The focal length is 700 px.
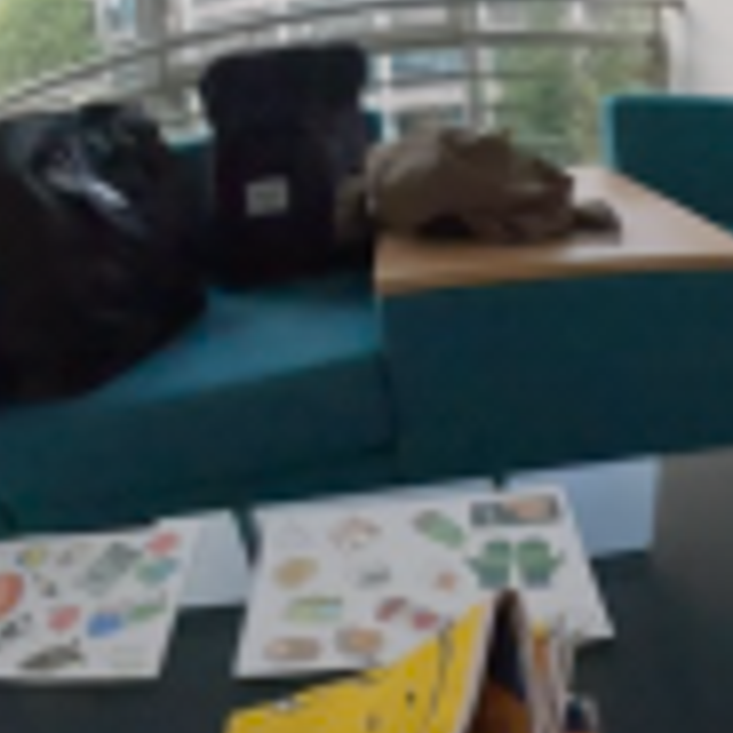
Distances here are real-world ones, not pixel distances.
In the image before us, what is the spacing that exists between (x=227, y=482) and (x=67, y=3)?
2.709 m

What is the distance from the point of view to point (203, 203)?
1.175 metres

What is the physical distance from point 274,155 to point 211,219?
0.519 feet

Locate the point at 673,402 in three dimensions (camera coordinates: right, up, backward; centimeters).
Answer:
(37.3, -3.7, -79.7)

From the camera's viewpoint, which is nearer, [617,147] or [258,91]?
[258,91]

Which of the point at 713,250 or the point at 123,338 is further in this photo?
the point at 123,338

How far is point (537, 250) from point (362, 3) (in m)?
2.130

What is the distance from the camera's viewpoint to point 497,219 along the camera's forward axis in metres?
0.833

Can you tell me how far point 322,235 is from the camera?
114.6 centimetres

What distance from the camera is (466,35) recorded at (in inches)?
98.18

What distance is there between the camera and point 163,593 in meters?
0.430

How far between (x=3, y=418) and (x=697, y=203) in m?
1.301

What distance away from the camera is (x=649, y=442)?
81.8 centimetres

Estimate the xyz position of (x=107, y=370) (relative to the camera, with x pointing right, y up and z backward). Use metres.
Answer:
(-0.350, 0.005, -0.891)

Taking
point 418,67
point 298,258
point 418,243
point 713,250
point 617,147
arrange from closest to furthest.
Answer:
point 713,250 → point 418,243 → point 298,258 → point 617,147 → point 418,67

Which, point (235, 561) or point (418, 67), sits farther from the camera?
point (418, 67)

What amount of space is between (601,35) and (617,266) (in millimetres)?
2158

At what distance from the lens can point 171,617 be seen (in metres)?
0.408

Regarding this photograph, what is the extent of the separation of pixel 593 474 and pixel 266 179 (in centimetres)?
84.9

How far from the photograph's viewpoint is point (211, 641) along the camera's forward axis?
0.384 metres

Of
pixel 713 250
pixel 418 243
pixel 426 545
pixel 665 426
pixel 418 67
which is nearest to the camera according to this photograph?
pixel 426 545

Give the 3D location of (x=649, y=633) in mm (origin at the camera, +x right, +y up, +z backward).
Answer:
(148, -141, -330)

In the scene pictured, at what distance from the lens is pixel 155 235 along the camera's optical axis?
1002 millimetres
